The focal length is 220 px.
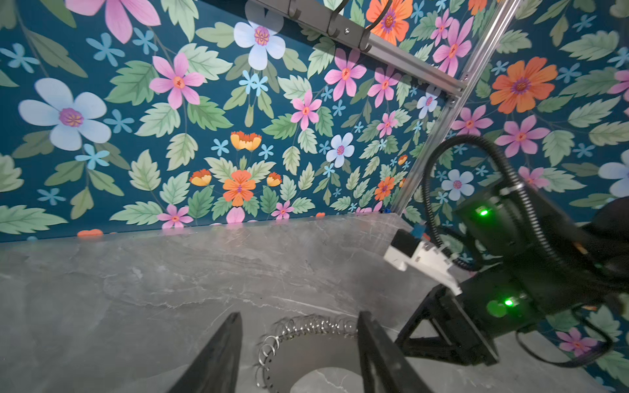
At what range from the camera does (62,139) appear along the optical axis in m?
0.319

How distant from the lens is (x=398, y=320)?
399mm

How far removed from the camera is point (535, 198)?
0.643 feet

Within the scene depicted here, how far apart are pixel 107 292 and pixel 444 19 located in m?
0.796

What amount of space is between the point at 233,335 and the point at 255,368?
0.247 meters

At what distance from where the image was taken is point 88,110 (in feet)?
1.044

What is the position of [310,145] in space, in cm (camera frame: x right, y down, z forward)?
(1.4, -11.6, 52.0)

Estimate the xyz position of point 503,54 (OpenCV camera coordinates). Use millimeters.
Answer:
(519, -349, 571)

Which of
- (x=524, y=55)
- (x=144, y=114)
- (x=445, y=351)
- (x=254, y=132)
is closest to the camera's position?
(x=445, y=351)

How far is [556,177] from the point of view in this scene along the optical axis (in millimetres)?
502

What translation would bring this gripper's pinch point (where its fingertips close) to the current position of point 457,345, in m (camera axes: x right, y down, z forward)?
(0.155, 0.089, 0.126)

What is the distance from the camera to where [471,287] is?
23.3 centimetres

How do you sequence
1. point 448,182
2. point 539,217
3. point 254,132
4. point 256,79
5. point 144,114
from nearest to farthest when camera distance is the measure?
point 539,217
point 144,114
point 256,79
point 254,132
point 448,182

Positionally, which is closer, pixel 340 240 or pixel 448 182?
pixel 340 240

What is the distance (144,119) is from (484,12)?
0.785m

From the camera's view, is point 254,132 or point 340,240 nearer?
point 254,132

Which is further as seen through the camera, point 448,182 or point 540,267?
point 448,182

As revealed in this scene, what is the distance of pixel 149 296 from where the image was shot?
1.021 feet

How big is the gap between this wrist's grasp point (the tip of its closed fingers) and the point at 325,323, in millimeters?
298

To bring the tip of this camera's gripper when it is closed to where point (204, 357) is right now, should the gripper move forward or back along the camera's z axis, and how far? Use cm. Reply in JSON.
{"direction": "back", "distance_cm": 2.6}

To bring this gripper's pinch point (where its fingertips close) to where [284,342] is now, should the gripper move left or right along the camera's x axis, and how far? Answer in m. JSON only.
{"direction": "left", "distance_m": 0.027}

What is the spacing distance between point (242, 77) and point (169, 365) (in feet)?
1.338

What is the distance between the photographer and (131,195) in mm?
398

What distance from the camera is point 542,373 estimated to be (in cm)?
39.8

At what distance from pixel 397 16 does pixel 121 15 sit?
473mm

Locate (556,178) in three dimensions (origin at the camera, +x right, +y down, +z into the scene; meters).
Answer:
(0.579, -0.042, 0.503)

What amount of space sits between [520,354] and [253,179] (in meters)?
0.624
